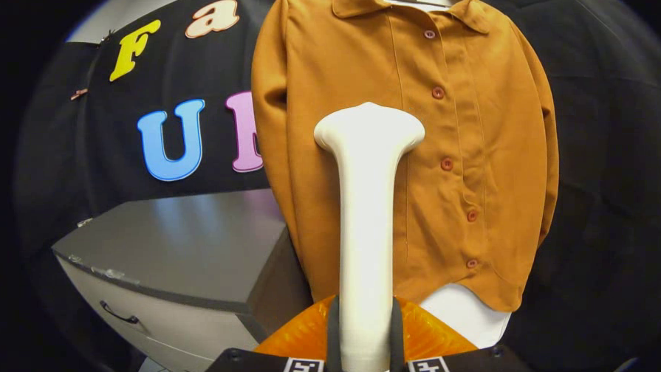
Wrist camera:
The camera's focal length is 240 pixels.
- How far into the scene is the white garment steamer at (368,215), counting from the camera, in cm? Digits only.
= 14
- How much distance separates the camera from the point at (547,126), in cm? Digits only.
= 25
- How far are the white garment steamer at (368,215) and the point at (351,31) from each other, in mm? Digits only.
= 276
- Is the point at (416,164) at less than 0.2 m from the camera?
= no
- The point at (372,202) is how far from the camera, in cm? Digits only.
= 14
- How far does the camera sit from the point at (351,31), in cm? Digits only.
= 25
